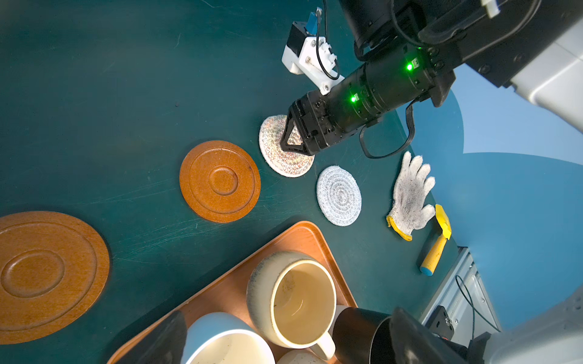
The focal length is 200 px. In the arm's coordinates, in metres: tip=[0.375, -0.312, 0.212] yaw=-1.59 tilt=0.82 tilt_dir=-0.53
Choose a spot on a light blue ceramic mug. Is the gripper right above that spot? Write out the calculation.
Light blue ceramic mug: at (215, 332)
Going straight down, the gripper lands at: (214, 273)
Error right in the picture ≈ -0.012 m
Error up in the picture ≈ -0.034 m
Picture right, in the arm's axes = (cos(yaw), sin(yaw)) = (cos(-1.59), sin(-1.59)) = (-0.019, -1.000)
Picture up, in the arm's axes = (-sin(yaw), cos(yaw)) = (1.000, -0.019)
Move = error right × picture right + error up × picture up = -0.012 × (-0.019, -1.000) + (-0.034) × (1.000, -0.019) = (-0.034, 0.013) m
New position = tip + move = (0.375, -0.312) + (-0.034, 0.013) = (0.341, -0.299) m
Distance to move = √((-0.034)² + 0.013²) = 0.036 m
Lined up (within 0.02 m)? 0.036 ≥ 0.02, so no
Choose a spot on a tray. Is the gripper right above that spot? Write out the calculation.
Tray: at (221, 297)
Going straight down, the gripper lands at: (214, 273)
Error right in the picture ≈ 0.010 m
Error up in the picture ≈ -0.027 m
Picture right, in the arm's axes = (cos(yaw), sin(yaw)) = (cos(-1.59), sin(-1.59)) = (-0.019, -1.000)
Picture up, in the arm's axes = (-sin(yaw), cos(yaw)) = (1.000, -0.019)
Move = error right × picture right + error up × picture up = 0.010 × (-0.019, -1.000) + (-0.027) × (1.000, -0.019) = (-0.027, -0.009) m
New position = tip + move = (0.375, -0.312) + (-0.027, -0.009) = (0.348, -0.321) m
Distance to move = √((-0.027)² + (-0.009)²) = 0.028 m
Lined up (within 0.02 m)? 0.028 ≥ 0.02, so no
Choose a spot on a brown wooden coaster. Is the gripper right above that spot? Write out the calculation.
Brown wooden coaster: at (53, 251)
Going straight down, the gripper lands at: (214, 273)
Error right in the picture ≈ -0.153 m
Error up in the picture ≈ 0.029 m
Picture right, in the arm's axes = (cos(yaw), sin(yaw)) = (cos(-1.59), sin(-1.59)) = (-0.019, -1.000)
Picture up, in the arm's axes = (-sin(yaw), cos(yaw)) = (1.000, -0.019)
Move = error right × picture right + error up × picture up = -0.153 × (-0.019, -1.000) + 0.029 × (1.000, -0.019) = (0.032, 0.152) m
New position = tip + move = (0.375, -0.312) + (0.032, 0.152) = (0.407, -0.160) m
Distance to move = √(0.032² + 0.152²) = 0.155 m
Lined up (within 0.02 m)? 0.155 ≥ 0.02, so no
